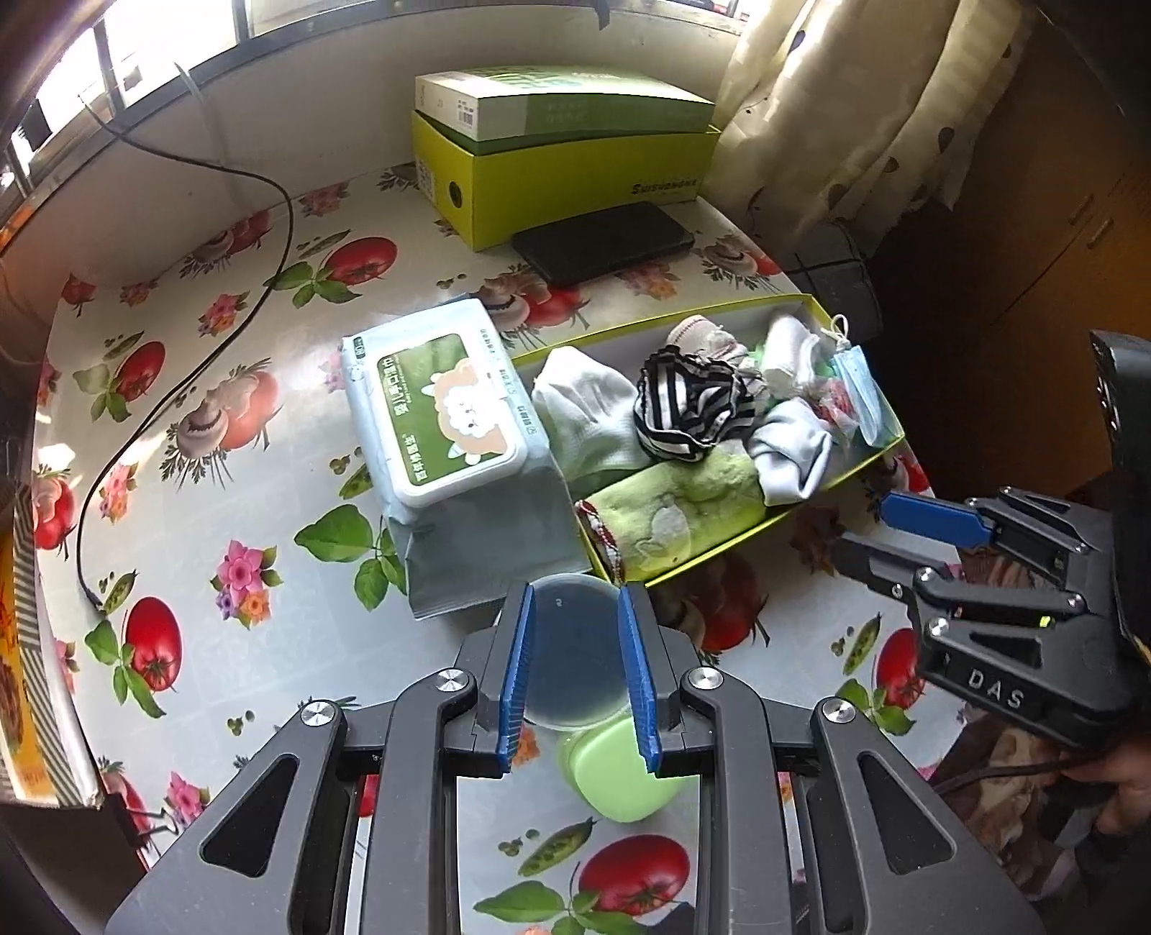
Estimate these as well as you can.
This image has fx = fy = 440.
Before I pick it up, is the green towel at column 673, row 511 wider than 3.4 in? (yes/no)
no
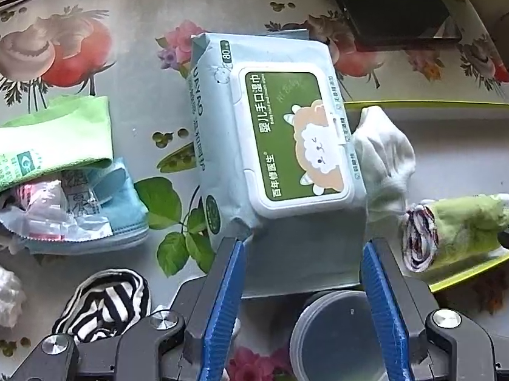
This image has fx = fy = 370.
Before I pick it up, is the wipes pack at column 274, row 147 wider than 7.2 in? (yes/no)
no
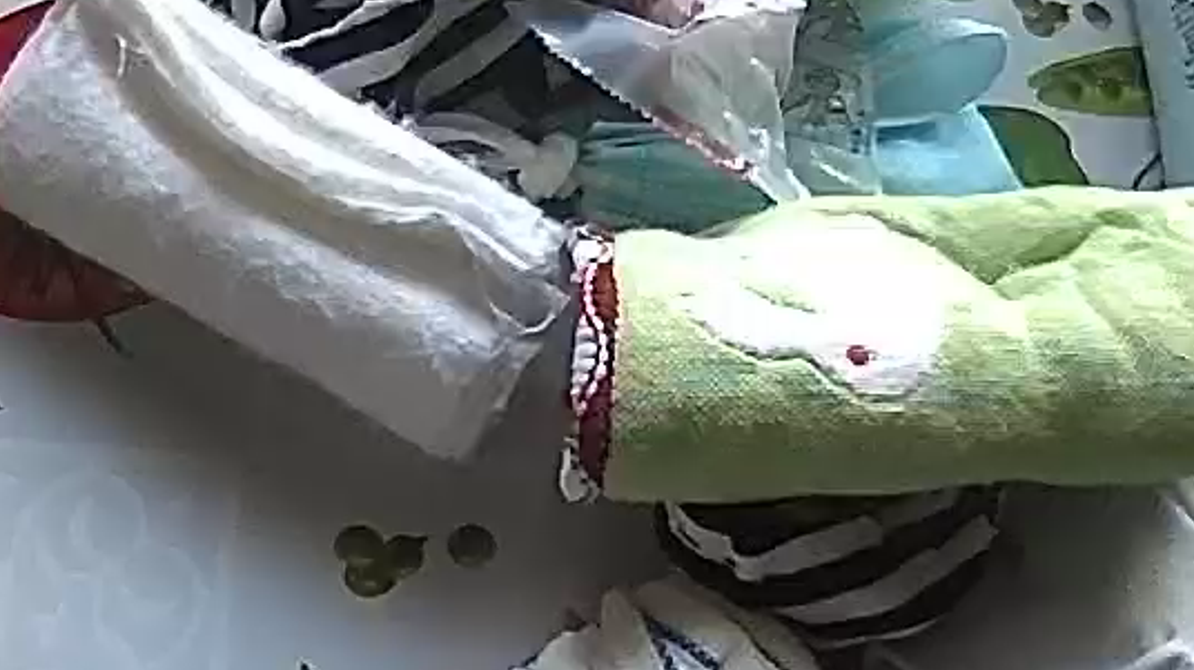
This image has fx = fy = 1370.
Before I pick it up, is the white towel at column 145, row 132 wider than 0.84 in? (yes/no)
yes
